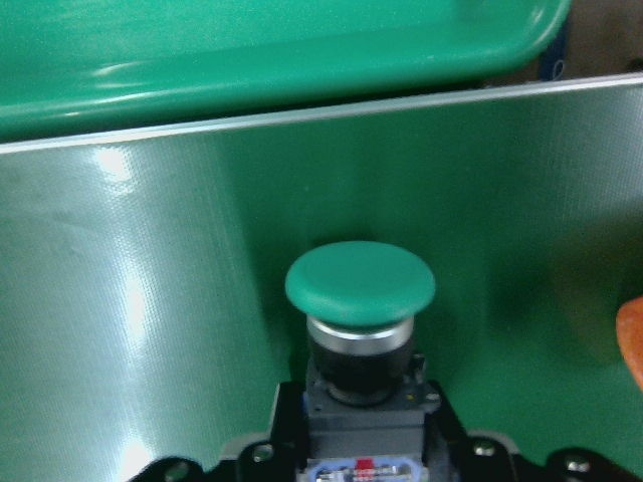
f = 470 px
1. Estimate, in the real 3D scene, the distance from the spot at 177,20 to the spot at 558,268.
approximately 160 millimeters
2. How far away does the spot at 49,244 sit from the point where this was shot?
approximately 134 millimeters
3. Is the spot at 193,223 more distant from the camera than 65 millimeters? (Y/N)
Y
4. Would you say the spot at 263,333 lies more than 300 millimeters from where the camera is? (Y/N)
N
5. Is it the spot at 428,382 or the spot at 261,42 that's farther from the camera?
the spot at 261,42
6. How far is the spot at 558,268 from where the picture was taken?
approximately 146 millimeters
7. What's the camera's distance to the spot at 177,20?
approximately 175 millimeters
